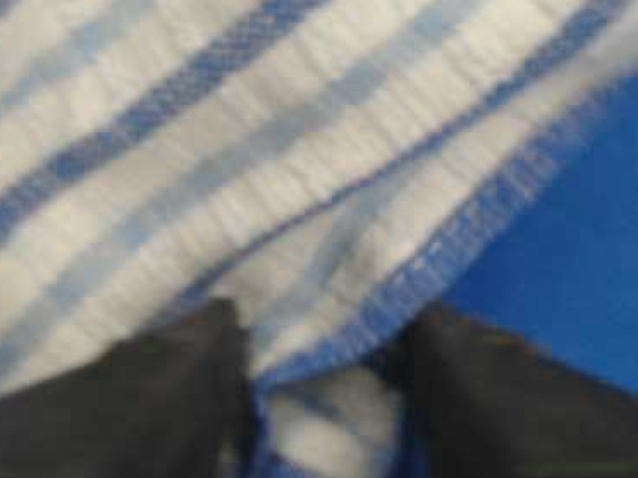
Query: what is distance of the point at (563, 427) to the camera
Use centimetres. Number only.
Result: 10.3
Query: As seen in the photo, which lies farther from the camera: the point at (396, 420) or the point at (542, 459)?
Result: point at (396, 420)
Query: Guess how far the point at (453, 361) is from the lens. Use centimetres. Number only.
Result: 12.8
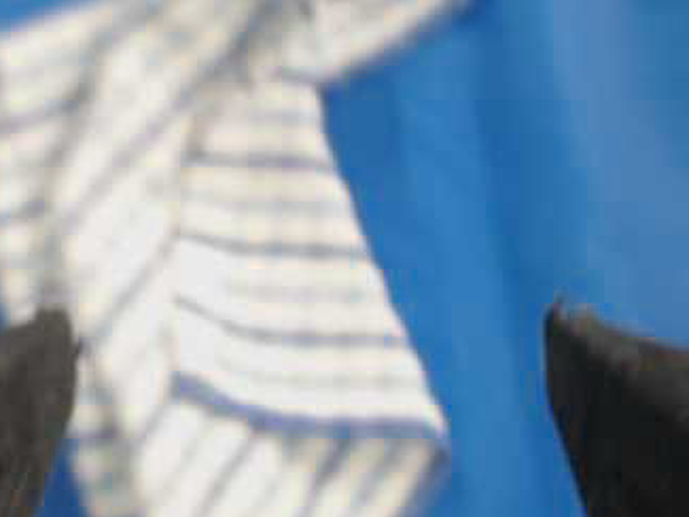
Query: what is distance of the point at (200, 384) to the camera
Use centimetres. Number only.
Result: 39.8
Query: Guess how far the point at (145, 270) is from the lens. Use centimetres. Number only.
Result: 40.5
